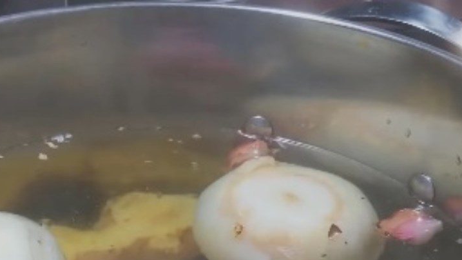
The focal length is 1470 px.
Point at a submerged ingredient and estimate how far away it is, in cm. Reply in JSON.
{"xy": [287, 228], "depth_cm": 58.3}
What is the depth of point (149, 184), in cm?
64.5
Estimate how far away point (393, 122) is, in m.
0.66
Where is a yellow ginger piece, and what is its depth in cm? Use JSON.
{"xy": [132, 234], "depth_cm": 61.0}
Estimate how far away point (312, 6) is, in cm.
77.3
